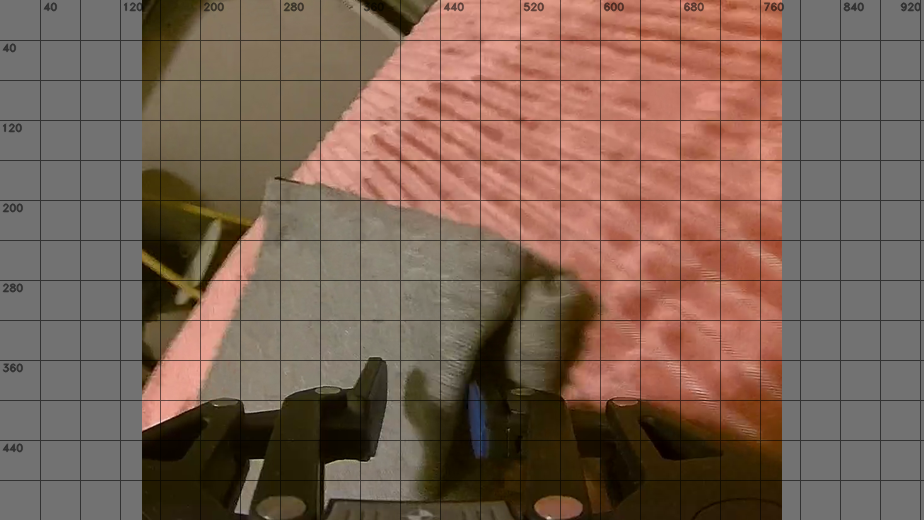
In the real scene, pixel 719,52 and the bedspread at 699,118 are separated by 35mm, point to point.
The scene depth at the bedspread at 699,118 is 153mm.
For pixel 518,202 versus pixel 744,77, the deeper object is pixel 518,202.
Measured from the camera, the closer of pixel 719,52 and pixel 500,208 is pixel 719,52.
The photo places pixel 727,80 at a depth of 148mm.
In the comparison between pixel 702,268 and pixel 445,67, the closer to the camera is pixel 702,268.
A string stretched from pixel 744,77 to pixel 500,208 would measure 120mm.
